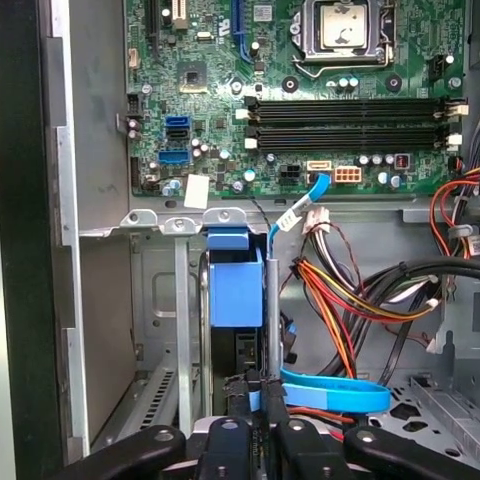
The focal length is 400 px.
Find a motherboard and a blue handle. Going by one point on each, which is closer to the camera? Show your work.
Motherboard: pixel (257, 95), depth ≈ 29.3 cm
Blue handle: pixel (333, 394), depth ≈ 16.6 cm
Compare the depths: 16.6 < 29.3
Closer to the camera: blue handle
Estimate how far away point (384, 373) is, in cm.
29.4
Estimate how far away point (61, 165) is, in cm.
14.9
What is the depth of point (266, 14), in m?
0.288
